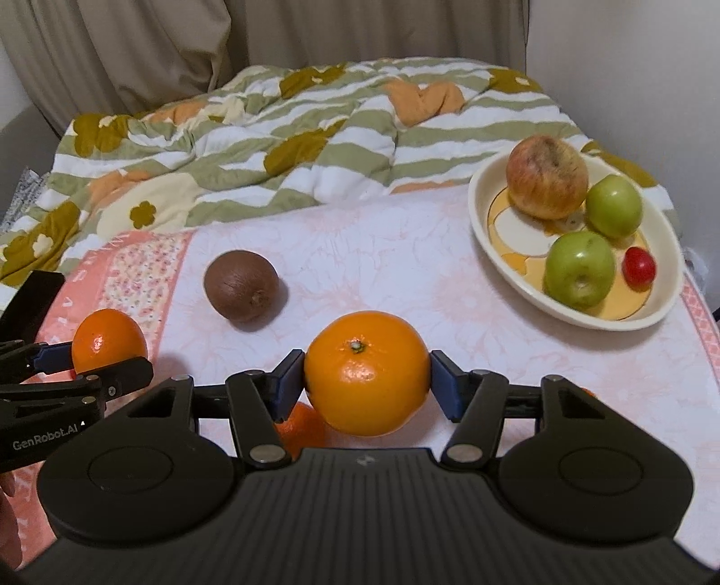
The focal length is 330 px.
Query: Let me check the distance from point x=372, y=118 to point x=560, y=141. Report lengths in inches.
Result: 20
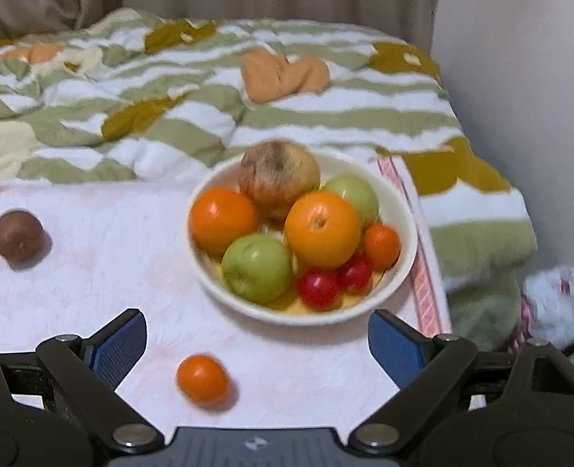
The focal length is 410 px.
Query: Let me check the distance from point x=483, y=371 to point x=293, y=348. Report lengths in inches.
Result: 9
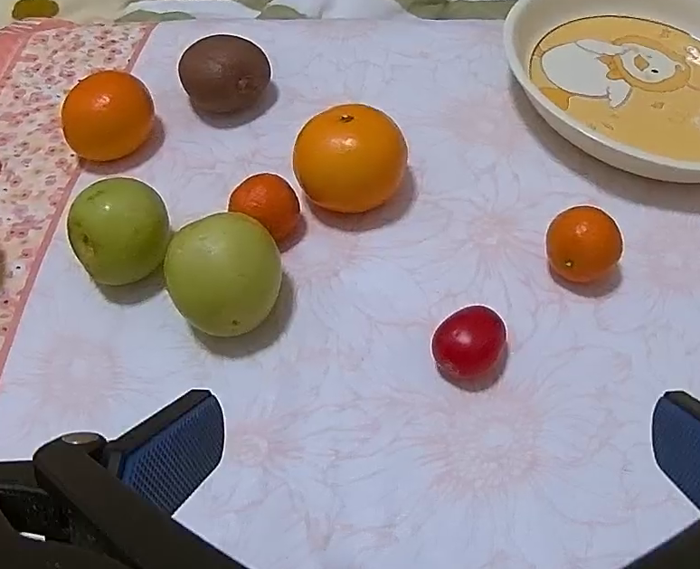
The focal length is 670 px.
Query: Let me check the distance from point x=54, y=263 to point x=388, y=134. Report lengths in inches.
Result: 8
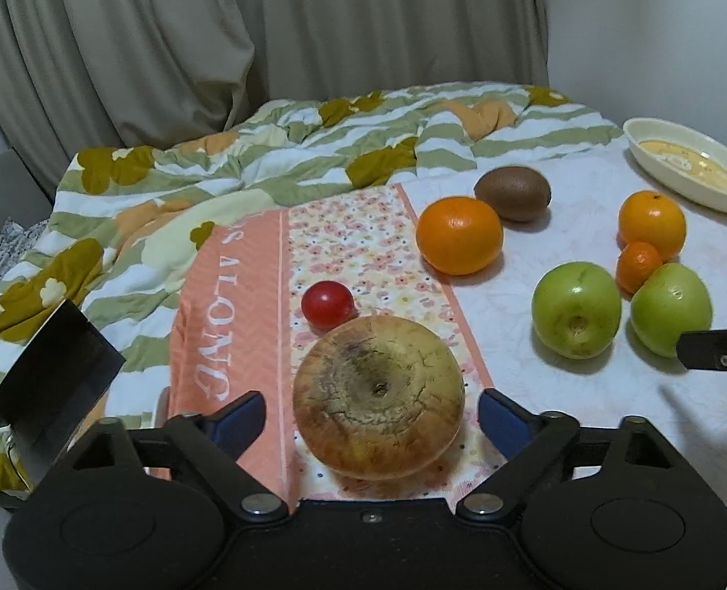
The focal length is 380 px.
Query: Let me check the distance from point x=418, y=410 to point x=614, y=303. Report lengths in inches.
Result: 5
